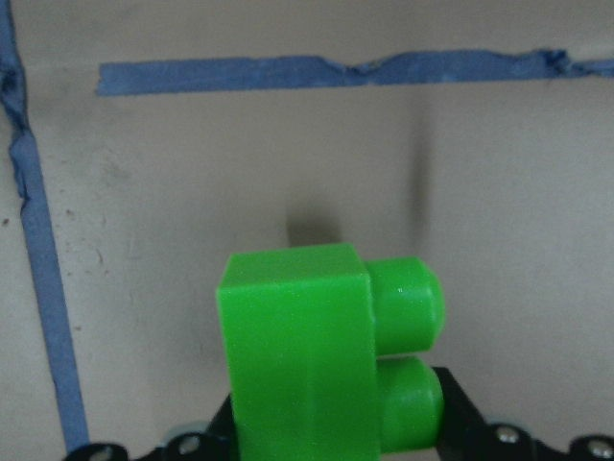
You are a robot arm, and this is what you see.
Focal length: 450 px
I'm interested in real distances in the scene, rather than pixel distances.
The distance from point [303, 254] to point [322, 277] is 2.0 cm.
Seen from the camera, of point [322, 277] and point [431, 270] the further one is point [431, 270].
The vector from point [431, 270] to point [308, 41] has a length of 9.1 cm.
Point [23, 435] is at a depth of 18.0 cm.
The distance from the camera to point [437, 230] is 16.2 cm.
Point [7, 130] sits 15.0 cm from the camera.
